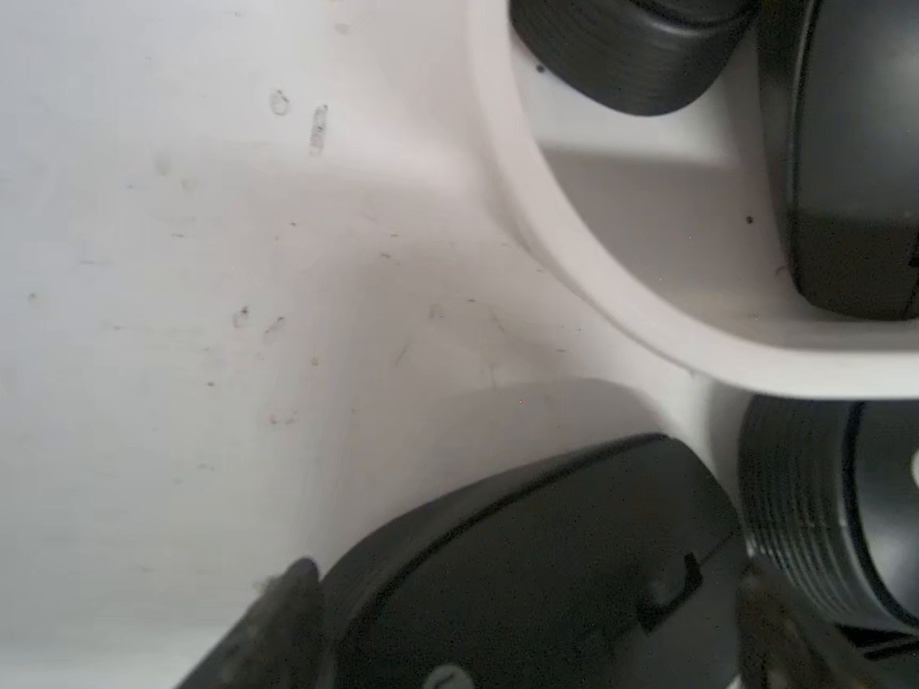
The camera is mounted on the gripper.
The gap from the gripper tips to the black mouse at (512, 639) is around one centimetre.
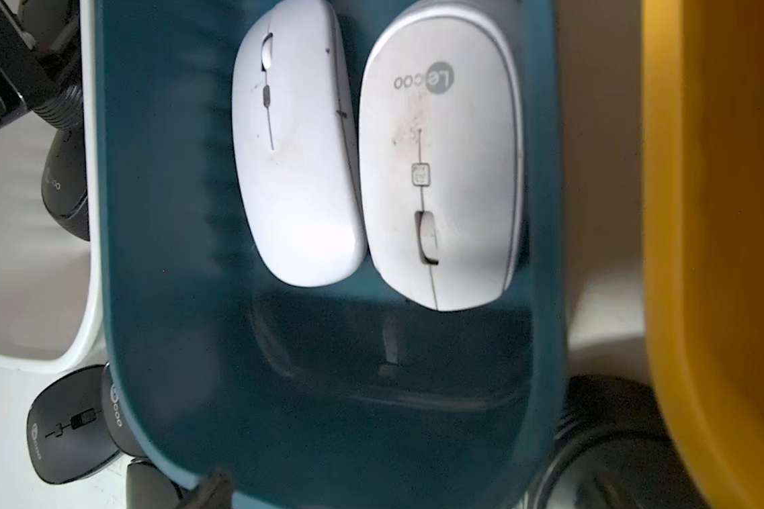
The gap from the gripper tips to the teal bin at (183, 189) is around fifteen centimetres.
